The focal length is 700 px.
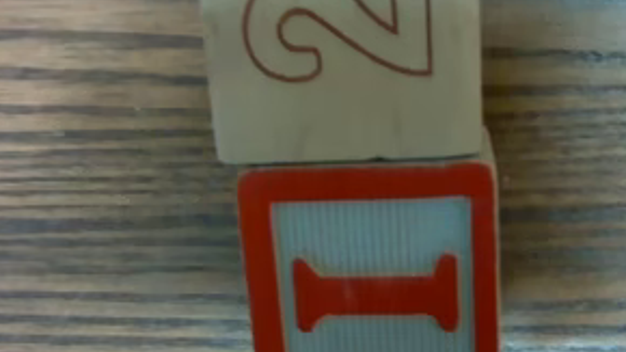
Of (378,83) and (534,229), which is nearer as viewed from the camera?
(378,83)

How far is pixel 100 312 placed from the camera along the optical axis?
0.406ft

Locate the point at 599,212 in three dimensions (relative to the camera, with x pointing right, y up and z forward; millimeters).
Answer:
(44, -6, 103)

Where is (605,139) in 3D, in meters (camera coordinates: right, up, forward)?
(0.044, 0.006, 0.100)

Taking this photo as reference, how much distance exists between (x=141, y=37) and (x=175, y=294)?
42mm

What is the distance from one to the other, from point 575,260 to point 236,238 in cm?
5.4

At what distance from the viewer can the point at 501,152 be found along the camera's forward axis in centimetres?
10.4

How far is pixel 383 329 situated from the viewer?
82 mm

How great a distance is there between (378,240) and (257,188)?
0.59 inches

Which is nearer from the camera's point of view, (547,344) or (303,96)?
(303,96)

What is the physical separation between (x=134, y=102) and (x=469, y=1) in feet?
0.199

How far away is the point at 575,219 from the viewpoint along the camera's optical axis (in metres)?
0.104

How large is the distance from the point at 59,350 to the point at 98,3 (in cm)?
6.0

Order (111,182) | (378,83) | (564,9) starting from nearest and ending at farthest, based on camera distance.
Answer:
(378,83) → (564,9) → (111,182)

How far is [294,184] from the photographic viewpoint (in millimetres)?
80

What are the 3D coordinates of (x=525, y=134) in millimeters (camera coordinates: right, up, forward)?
(32, 6, 103)

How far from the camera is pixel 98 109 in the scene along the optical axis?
0.379ft

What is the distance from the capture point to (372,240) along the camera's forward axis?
8.0 cm

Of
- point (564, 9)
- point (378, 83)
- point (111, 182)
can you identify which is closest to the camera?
point (378, 83)

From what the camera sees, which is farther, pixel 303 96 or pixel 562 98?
pixel 562 98

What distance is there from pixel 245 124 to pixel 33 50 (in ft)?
0.172

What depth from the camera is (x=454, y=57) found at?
74mm

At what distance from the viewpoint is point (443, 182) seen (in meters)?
0.077
